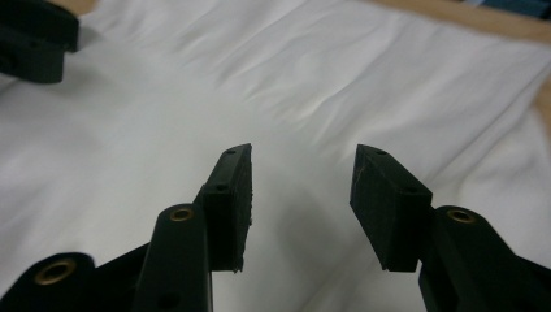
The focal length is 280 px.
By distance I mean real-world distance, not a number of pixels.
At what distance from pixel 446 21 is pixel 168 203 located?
12.01 inches

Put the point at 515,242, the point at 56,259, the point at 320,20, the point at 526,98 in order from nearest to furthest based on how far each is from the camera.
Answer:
the point at 56,259 → the point at 515,242 → the point at 526,98 → the point at 320,20

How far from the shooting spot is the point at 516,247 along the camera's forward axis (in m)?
0.156

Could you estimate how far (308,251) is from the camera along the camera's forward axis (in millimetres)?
157

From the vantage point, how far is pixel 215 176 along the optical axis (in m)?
0.084

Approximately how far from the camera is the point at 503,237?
159 millimetres

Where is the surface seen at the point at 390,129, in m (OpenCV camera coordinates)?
(0.084, -0.019, 0.206)

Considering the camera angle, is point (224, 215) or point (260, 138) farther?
point (260, 138)

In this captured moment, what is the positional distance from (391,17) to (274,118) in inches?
7.12

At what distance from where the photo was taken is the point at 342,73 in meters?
0.244

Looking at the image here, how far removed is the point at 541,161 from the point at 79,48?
1.369 feet

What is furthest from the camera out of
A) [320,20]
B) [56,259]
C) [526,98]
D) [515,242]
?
[320,20]

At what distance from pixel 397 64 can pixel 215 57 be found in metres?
0.166

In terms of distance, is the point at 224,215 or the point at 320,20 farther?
the point at 320,20

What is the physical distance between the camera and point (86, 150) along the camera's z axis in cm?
21.3

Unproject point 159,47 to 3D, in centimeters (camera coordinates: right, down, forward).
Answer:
(-11.9, -11.1, 28.8)

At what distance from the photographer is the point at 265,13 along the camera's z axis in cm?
31.1

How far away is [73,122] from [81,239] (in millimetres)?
111

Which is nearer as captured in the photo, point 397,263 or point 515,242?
point 397,263

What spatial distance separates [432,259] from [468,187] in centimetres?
13.4

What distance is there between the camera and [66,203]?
0.612 ft

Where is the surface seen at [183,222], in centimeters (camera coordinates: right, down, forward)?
(-2.2, 1.6, 6.8)

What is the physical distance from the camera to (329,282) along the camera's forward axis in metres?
0.147
